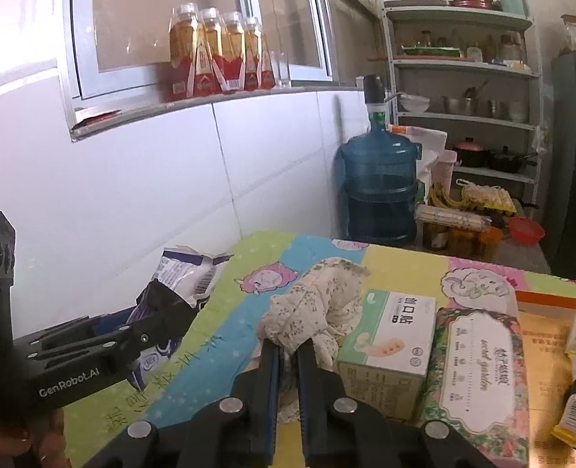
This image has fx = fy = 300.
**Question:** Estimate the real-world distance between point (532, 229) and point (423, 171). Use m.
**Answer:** approx. 0.55 m

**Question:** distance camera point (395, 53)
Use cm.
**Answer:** approx. 158 cm

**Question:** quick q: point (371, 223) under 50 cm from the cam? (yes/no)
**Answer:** no

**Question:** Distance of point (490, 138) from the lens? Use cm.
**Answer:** approx. 169 cm

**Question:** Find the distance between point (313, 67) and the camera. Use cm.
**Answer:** approx. 104 cm

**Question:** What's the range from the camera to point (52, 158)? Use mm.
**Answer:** approx. 261 mm

